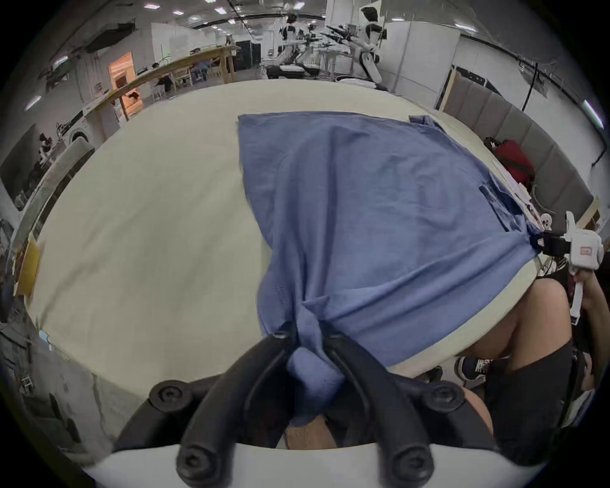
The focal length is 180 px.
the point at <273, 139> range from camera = 23.9 cm
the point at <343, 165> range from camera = 23.4 cm
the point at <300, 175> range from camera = 21.0 cm
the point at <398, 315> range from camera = 14.4 cm
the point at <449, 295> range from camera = 15.4 cm
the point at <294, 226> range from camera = 17.7 cm
